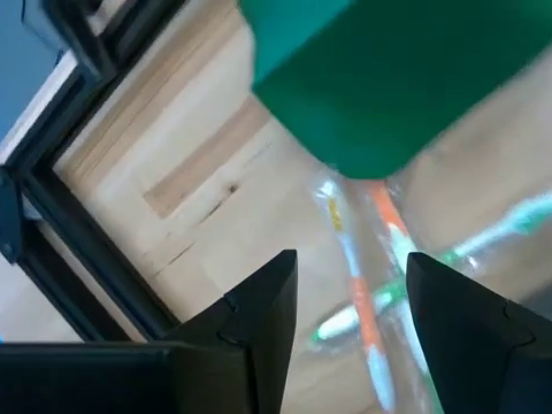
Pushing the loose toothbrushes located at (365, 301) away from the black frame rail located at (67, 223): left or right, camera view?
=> right
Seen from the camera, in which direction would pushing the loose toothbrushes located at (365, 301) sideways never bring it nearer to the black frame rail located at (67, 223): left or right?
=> right
